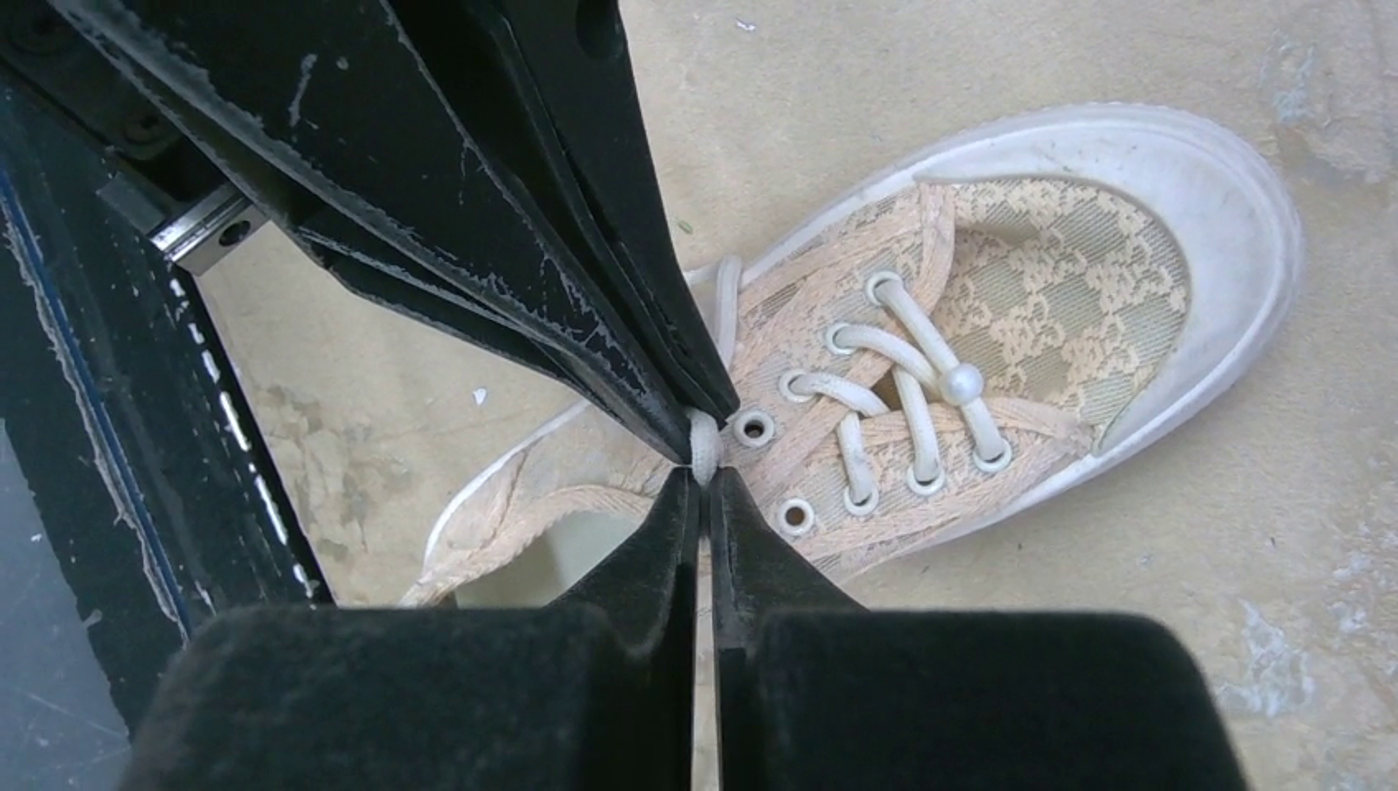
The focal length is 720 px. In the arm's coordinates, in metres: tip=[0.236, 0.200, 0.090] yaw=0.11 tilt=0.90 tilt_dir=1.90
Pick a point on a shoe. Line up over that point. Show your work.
Shoe: at (1003, 317)
Where the gripper would land: (774, 449)
Gap right in the picture: about 0.064 m
Gap up in the picture: about 0.037 m
Picture right, in the arm's axes = (cos(yaw), sin(yaw)) = (cos(0.11), sin(0.11)) = (0.994, 0.110)
Picture up, in the arm's axes = (-sin(yaw), cos(yaw)) = (-0.110, 0.994)
Move = gap right * picture right + gap up * picture up = 0.064 * (0.994, 0.110) + 0.037 * (-0.110, 0.994) = (0.060, 0.044) m
Target = tip + move = (0.236, 0.200) + (0.060, 0.044) = (0.296, 0.244) m
Length of the move = sqrt(0.060^2 + 0.044^2) = 0.074 m
Lined up to begin with (within 0.02 m)? 0.074 >= 0.02, so no
